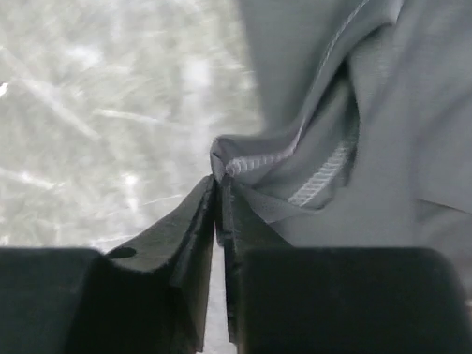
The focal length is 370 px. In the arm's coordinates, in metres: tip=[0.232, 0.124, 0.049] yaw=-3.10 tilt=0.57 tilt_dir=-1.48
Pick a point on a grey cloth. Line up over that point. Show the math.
Grey cloth: pixel (390, 146)
Going straight down, the gripper lands at: (224, 153)
Error right in the picture: about 0.081 m
Error up in the picture: about 0.005 m
Picture right, in the arm's axes = (cos(yaw), sin(yaw)) = (cos(-3.10), sin(-3.10)) = (-0.999, -0.042)
Picture up, in the arm's axes = (-sin(yaw), cos(yaw)) = (0.042, -0.999)
Move = error right * picture right + error up * picture up = 0.081 * (-0.999, -0.042) + 0.005 * (0.042, -0.999) = (-0.081, -0.008) m
New position = tip + move = (0.232, 0.124) + (-0.081, -0.008) = (0.151, 0.116) m
Distance to move = sqrt((-0.081)^2 + (-0.008)^2) = 0.081 m
Lined up already (within 0.02 m)? 0.081 >= 0.02, so no
